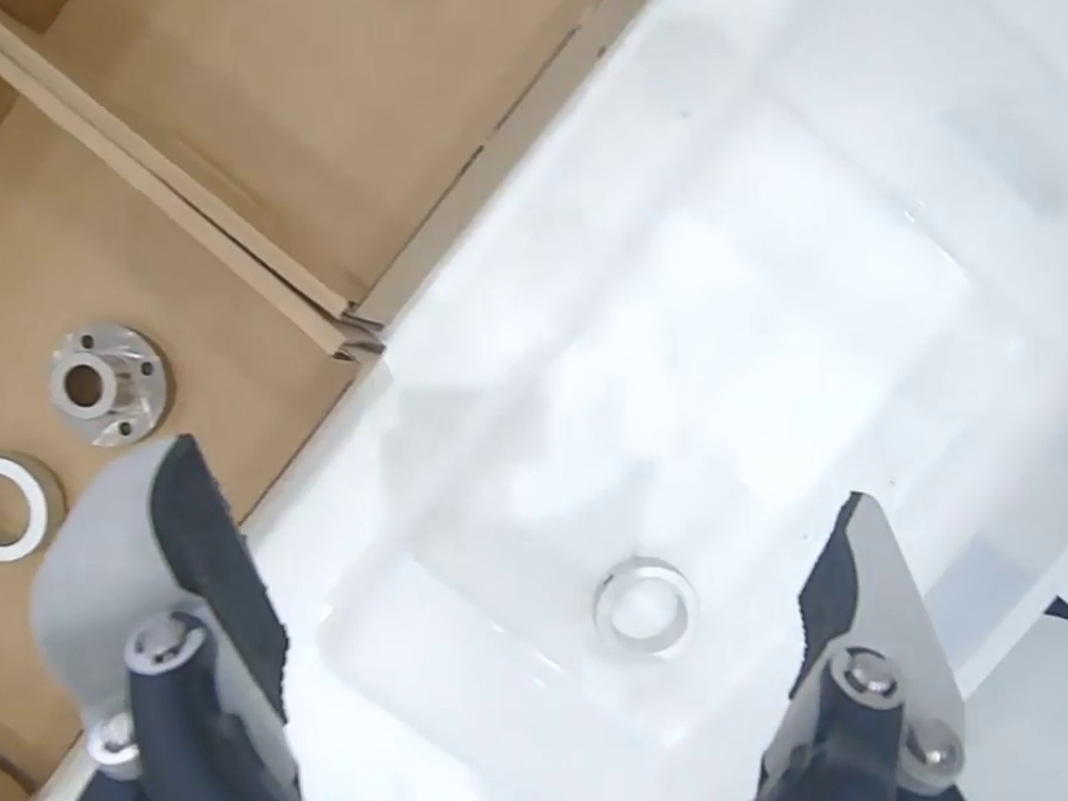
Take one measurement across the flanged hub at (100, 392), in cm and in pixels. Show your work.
Physical size: about 4.9 cm
Endpoints: (70, 423), (151, 342)
Size in pixels = sqrt((151 - 70)^2 + (423 - 342)^2) = 115 px
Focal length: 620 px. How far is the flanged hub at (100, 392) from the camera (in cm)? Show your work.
Depth = focal length * physical size / size in pixels = 620 * 4.9 / 115 = 26.4 cm
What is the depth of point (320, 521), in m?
0.294
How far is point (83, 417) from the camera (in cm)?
27.3
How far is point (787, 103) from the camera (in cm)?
27.3
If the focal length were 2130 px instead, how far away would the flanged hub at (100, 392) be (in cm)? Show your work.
Depth = focal length * physical size / size in pixels = 2130 * 4.9 / 115 = 90.8 cm
